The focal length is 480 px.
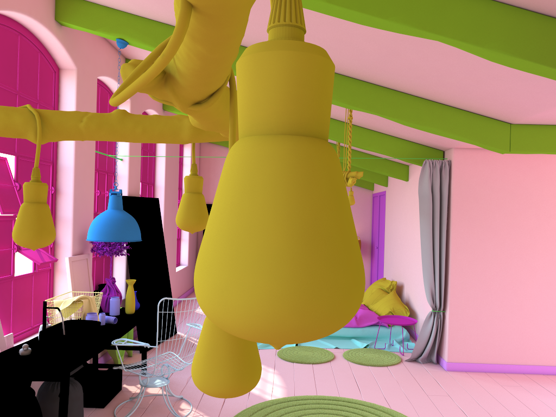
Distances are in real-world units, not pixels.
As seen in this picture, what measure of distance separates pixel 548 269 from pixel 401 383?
248 cm

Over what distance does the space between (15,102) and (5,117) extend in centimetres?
379

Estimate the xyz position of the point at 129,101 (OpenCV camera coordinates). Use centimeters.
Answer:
(-217, -165, 704)

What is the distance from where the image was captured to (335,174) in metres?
0.27

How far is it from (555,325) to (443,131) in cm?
345

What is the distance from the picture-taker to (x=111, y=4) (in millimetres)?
4613

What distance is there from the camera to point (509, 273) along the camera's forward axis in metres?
6.31

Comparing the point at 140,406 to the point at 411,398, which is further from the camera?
the point at 411,398

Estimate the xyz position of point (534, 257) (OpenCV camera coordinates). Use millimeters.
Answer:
(3358, 570, 6302)

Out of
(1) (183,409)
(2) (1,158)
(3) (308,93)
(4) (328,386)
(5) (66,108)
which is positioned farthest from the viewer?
(4) (328,386)

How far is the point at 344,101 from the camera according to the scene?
15.3ft

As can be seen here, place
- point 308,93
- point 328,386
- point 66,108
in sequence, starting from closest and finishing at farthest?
1. point 308,93
2. point 66,108
3. point 328,386

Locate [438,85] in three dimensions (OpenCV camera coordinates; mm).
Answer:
(1401, -1119, 4191)

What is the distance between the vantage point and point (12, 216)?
4473 mm

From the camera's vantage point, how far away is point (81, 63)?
211 inches

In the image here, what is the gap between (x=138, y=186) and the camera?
295 inches

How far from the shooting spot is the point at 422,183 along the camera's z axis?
21.2 feet

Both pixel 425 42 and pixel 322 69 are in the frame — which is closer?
pixel 322 69

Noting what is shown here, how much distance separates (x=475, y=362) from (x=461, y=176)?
246 cm

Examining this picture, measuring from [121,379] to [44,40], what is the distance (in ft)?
12.0

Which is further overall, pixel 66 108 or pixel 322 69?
pixel 66 108

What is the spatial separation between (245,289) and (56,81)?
5.70m

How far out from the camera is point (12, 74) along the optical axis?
4431 mm
